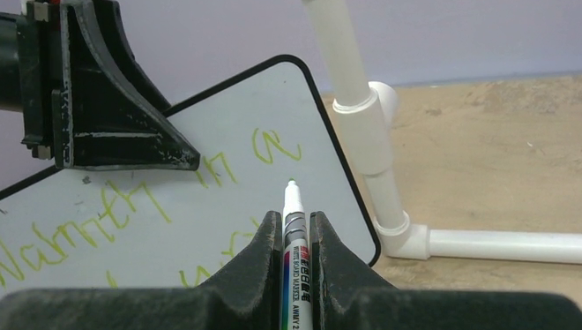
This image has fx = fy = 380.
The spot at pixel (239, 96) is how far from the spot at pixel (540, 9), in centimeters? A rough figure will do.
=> 46 cm.
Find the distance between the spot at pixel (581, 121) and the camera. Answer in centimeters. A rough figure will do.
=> 44 cm.
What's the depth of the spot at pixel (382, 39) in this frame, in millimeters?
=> 610 mm.
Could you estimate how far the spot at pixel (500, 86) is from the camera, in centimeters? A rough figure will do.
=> 54 cm.
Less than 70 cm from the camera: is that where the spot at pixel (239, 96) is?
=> Yes.
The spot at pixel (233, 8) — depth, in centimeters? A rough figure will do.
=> 67 cm.
